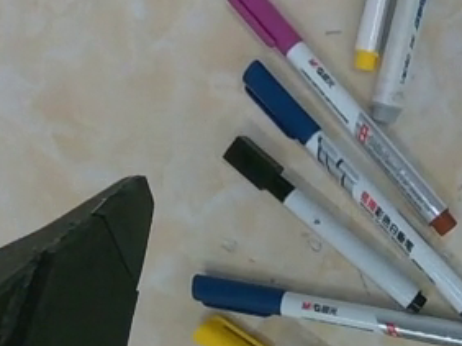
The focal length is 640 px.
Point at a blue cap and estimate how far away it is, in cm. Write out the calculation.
Location: (264, 89)
Opposite edges: (246, 69), (309, 137)
Apparent span = √((309 − 246)² + (137 − 69)²) = 93 px
Actual span ≈ 4.0 cm
Depth = focal length × actual span ÷ apparent span = 640 × 4.0 ÷ 93 = 27.5 cm
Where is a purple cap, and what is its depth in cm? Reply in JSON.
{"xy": [272, 28], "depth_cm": 27.5}
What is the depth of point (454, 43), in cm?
26.5
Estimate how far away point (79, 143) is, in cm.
31.0
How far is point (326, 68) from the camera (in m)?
0.278
